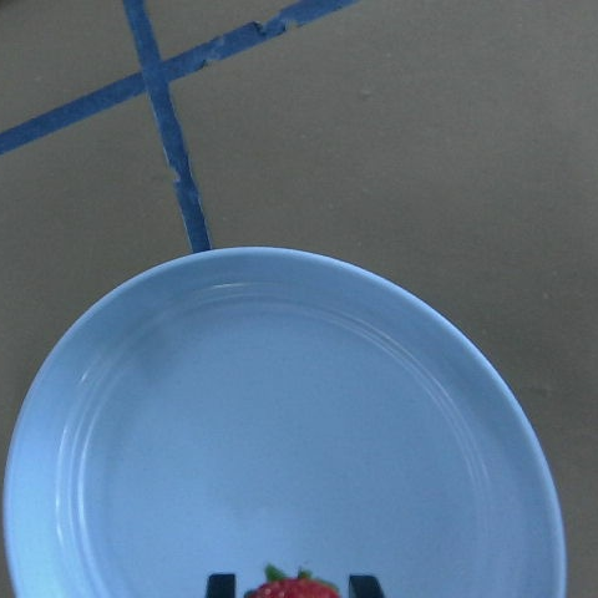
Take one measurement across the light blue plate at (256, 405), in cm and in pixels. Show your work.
Physical size ≈ 18.7 cm
Opposite edges: (18, 422), (527, 422)
Size in the image = 527 - 18 = 509 px
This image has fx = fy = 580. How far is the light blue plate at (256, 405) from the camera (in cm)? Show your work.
Distance = focal length * physical size / size in the image = 580 * 18.7 / 509 = 21.3 cm
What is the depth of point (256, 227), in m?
0.232
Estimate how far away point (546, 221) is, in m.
0.203
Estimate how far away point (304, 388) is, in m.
0.219
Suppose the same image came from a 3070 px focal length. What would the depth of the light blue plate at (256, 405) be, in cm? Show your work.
Distance = focal length * physical size / size in the image = 3070 * 18.7 / 509 = 112.8 cm
